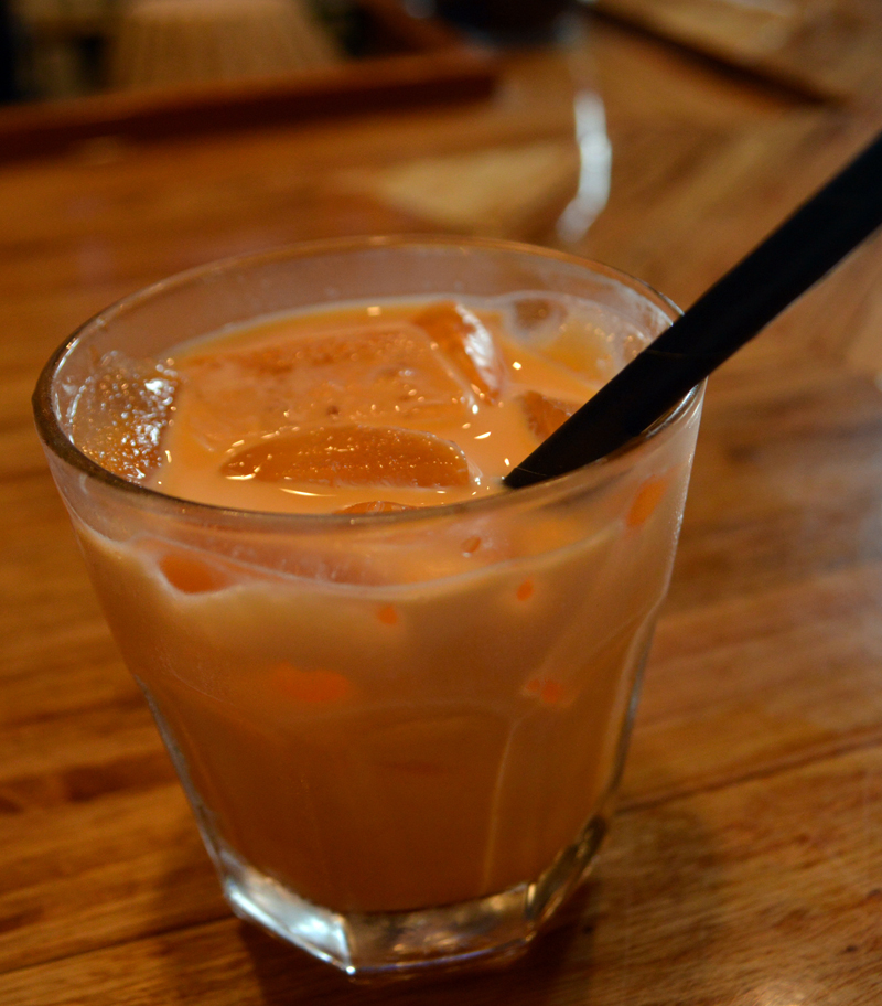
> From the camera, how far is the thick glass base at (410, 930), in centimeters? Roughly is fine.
It's about 23 cm away.
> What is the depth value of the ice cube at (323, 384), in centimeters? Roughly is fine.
I'd say 23 cm.
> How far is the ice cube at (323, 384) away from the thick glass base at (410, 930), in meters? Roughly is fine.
I get 0.08 m.
